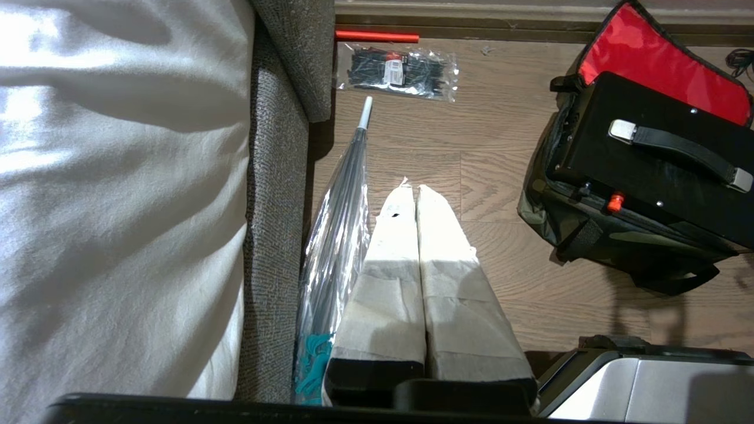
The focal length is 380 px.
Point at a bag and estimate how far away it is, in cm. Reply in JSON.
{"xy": [565, 218], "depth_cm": 61.8}
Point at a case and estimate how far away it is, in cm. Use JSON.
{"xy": [647, 147], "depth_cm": 52.7}
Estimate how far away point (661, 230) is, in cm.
54.2
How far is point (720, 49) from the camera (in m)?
0.73
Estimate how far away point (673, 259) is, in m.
0.58
